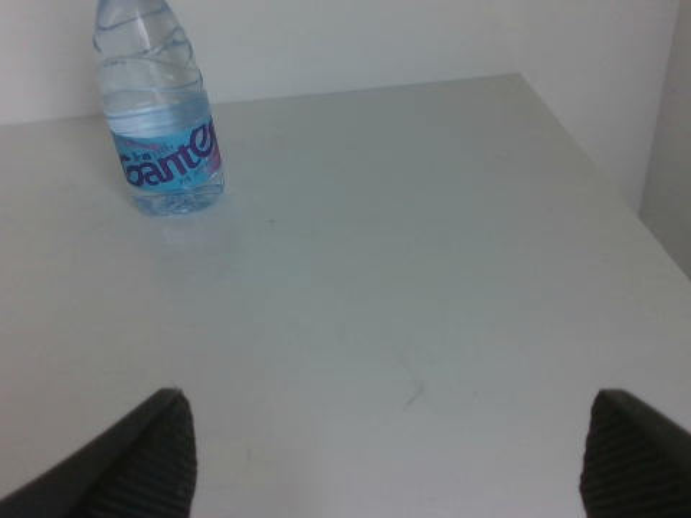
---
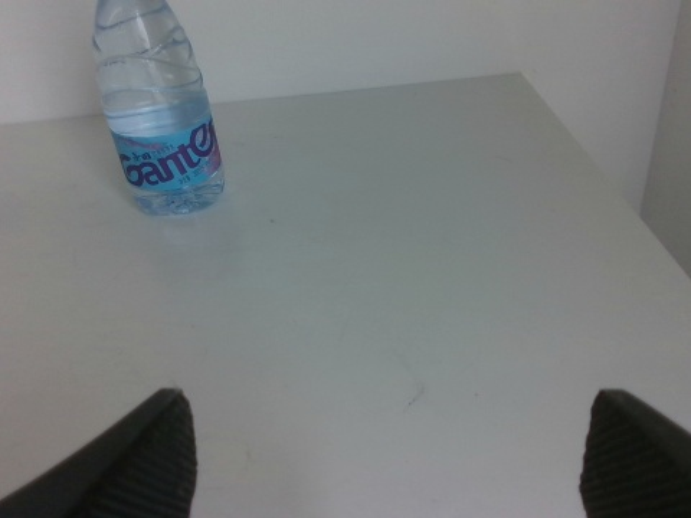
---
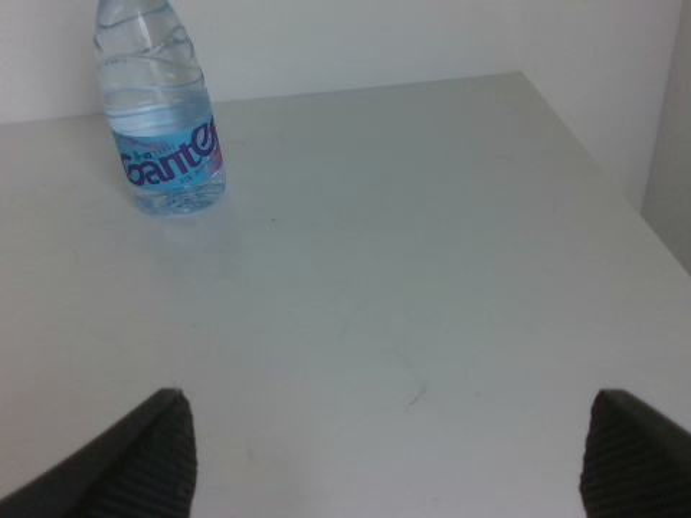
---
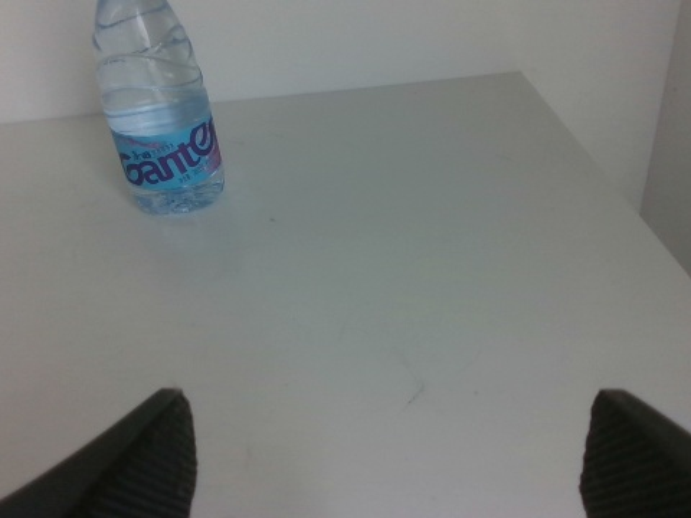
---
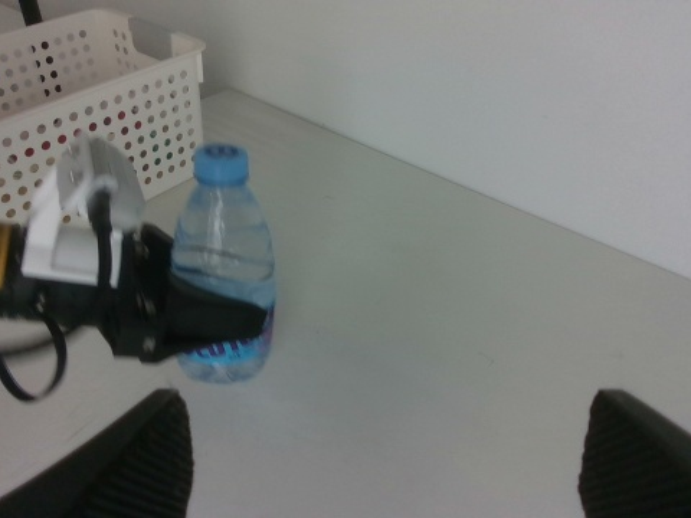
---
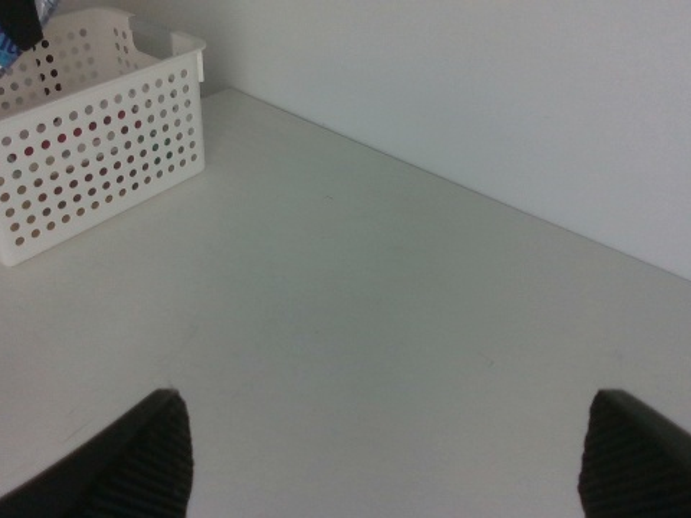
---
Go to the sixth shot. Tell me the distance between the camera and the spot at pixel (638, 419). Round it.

approximately 10 cm

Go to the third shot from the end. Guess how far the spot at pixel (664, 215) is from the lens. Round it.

approximately 72 cm

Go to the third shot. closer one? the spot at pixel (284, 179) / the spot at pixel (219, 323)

the spot at pixel (219, 323)

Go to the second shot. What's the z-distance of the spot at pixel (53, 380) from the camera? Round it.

approximately 33 cm

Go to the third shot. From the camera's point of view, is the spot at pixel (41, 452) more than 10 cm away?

yes

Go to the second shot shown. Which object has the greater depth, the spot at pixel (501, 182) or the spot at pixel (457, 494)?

the spot at pixel (501, 182)

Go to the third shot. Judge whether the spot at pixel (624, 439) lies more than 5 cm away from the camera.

yes

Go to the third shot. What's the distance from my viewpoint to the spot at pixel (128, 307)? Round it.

approximately 38 cm

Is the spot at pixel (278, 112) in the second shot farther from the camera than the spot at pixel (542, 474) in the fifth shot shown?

yes

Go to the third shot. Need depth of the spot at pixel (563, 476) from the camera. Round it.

approximately 26 cm

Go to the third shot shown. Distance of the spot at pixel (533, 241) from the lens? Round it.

approximately 41 cm

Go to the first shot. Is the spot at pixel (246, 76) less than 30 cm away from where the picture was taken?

no

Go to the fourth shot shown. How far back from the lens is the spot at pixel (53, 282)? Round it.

approximately 40 cm

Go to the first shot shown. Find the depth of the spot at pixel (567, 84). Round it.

approximately 67 cm

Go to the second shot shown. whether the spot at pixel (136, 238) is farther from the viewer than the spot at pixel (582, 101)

no

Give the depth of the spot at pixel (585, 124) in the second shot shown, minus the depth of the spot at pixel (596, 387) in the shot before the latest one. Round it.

19 cm

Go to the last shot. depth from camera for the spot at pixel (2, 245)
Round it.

approximately 58 cm

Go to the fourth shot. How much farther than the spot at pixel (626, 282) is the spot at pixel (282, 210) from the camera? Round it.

approximately 9 cm

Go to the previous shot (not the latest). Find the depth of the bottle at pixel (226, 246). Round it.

approximately 42 cm

